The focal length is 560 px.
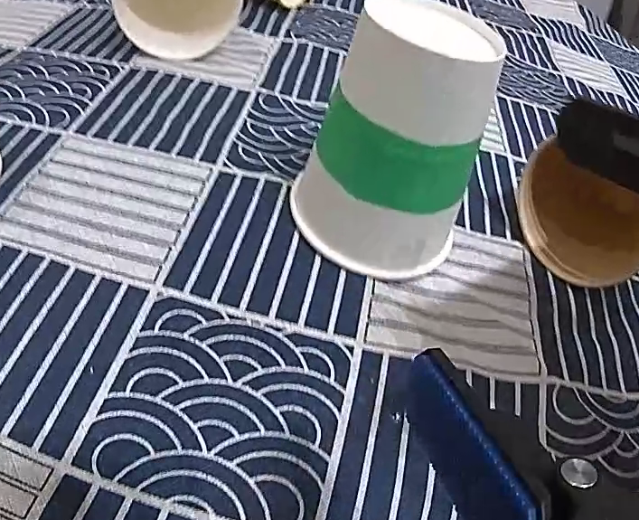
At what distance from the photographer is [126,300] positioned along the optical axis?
0.609 ft

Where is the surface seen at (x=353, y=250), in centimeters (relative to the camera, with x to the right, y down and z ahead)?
(1.3, -0.3, 21.4)

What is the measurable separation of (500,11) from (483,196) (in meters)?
0.319

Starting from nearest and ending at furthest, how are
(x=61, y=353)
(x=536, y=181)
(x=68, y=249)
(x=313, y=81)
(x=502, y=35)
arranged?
1. (x=61, y=353)
2. (x=68, y=249)
3. (x=536, y=181)
4. (x=313, y=81)
5. (x=502, y=35)

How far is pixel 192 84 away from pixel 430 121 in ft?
0.529

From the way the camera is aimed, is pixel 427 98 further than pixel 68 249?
No

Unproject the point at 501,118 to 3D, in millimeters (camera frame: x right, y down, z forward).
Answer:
(118, -84, 333)

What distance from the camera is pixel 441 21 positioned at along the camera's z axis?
0.182 meters

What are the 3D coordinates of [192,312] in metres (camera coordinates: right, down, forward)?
(-0.043, 0.018, 0.189)

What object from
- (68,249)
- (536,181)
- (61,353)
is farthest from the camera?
(536,181)

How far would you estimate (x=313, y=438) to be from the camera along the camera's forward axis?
168 mm

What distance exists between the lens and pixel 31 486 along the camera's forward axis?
0.437 feet

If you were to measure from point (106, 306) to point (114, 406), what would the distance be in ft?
0.131

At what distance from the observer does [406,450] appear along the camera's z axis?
0.561 ft

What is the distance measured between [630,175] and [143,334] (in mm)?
154

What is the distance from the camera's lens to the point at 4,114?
0.790 ft

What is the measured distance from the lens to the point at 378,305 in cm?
20.9

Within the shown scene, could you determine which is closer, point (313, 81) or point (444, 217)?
point (444, 217)

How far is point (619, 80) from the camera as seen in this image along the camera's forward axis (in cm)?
44.4

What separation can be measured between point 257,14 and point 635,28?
8.449 feet

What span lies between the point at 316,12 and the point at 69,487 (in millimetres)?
363

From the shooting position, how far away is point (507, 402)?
0.628 feet

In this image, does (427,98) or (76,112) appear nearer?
(427,98)
